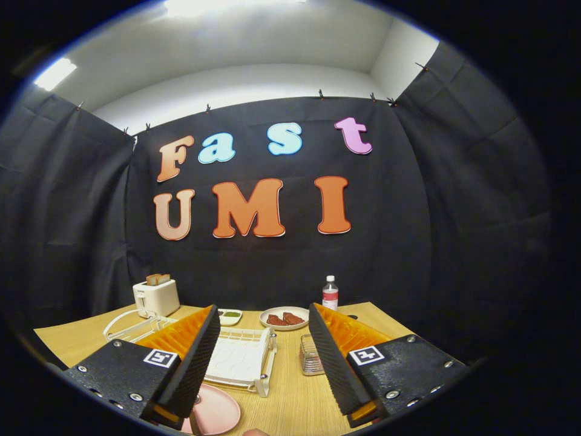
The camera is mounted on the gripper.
Seen from the camera, the spot at (243, 221) lies further off than the spot at (175, 358) by about 81.9 centimetres.
The camera's distance to the spot at (217, 223) comes out to 87.9 centimetres.
Measured from the camera, the closer of the spot at (274, 229) and the spot at (175, 140) is the spot at (274, 229).
